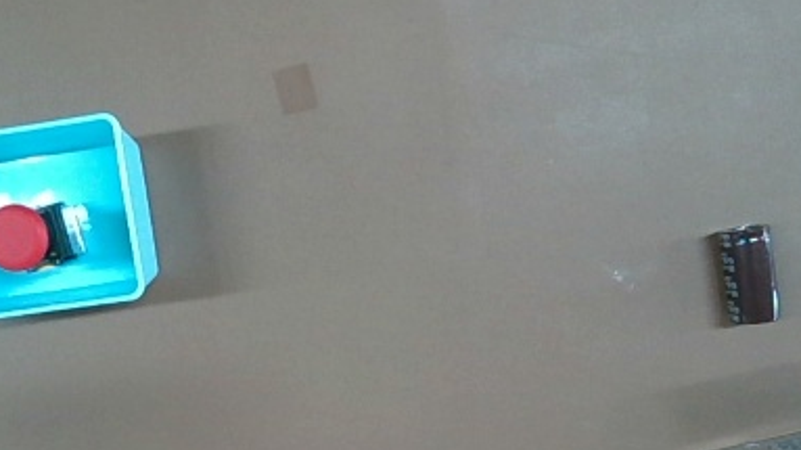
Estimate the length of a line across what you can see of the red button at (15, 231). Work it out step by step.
Actual span ~ 3.7 cm
Edges: (15, 206), (15, 271)
Span in pixels = 271 - 206 = 65 px
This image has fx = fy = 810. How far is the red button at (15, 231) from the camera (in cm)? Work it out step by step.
Depth = focal length * actual span / span in pixels = 810 * 3.7 / 65 = 46.1 cm
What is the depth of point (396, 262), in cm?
53.9
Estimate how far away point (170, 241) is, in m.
0.540
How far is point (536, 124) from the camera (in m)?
0.528
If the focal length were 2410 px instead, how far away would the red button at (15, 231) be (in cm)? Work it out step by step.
Depth = focal length * actual span / span in pixels = 2410 * 3.7 / 65 = 137.2 cm
